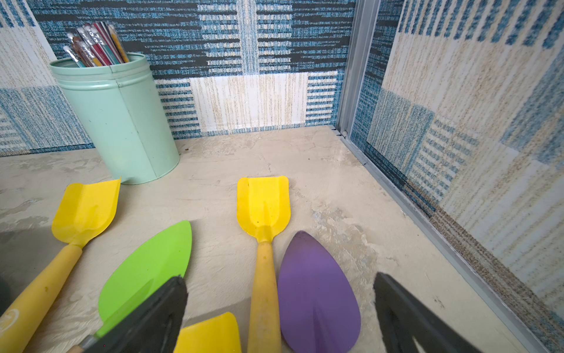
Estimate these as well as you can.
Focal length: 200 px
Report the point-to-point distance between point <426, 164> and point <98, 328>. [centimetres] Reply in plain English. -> Roughly 43.2 centimeters in a straight line.
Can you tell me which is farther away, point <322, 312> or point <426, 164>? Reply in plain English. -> Point <426, 164> is further.
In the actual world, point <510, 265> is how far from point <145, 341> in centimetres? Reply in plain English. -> Roughly 34.2 centimeters.
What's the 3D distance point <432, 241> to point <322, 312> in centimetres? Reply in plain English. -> ~17.7 centimeters
